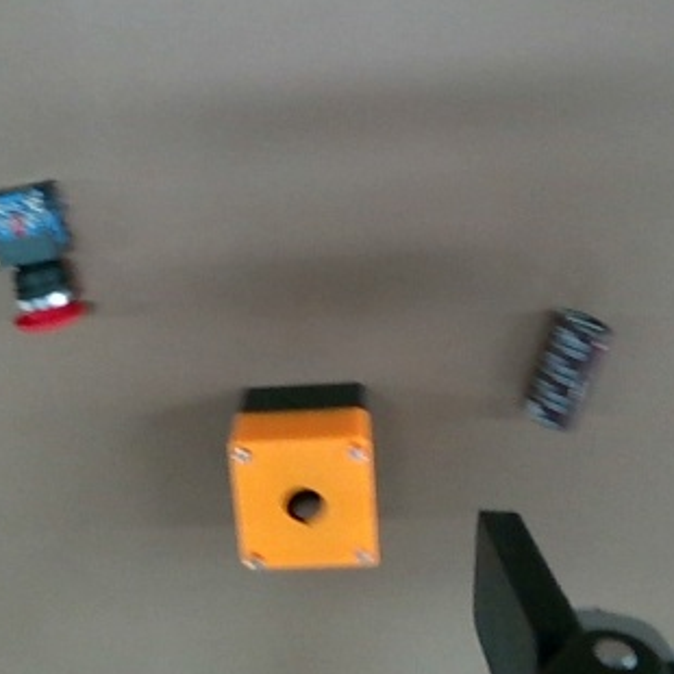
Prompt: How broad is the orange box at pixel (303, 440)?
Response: 7.5 centimetres or so.

